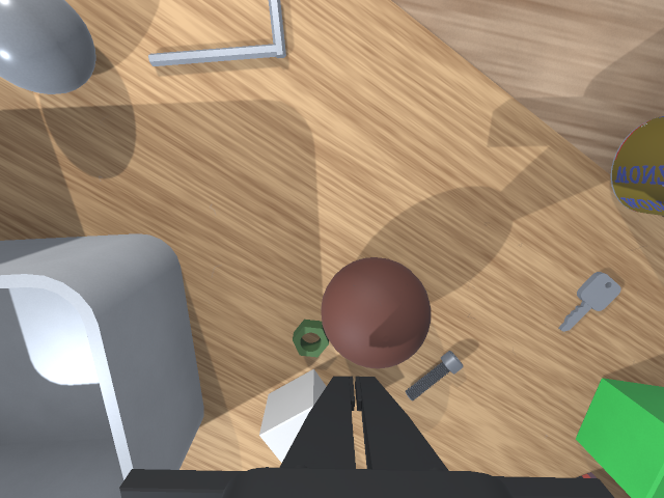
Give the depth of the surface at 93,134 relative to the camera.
0.169 m
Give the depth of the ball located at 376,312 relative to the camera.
0.141 m
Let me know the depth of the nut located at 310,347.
0.199 m
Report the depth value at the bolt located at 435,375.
0.203 m
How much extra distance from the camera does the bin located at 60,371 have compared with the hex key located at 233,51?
0.040 m
